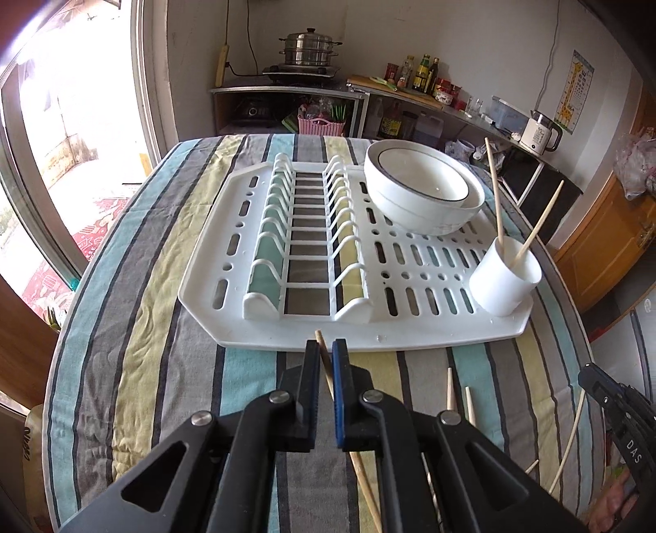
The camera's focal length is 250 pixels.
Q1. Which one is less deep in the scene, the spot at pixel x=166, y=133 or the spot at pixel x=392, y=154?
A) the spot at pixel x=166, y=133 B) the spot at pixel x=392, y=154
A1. B

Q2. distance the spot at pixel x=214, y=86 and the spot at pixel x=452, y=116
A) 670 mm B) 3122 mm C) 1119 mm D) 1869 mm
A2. C

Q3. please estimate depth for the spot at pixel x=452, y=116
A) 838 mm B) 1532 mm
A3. A

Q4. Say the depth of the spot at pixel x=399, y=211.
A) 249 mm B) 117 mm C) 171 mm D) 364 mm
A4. A

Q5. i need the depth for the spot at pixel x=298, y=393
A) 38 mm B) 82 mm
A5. B

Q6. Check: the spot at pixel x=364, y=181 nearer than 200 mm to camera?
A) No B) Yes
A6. A

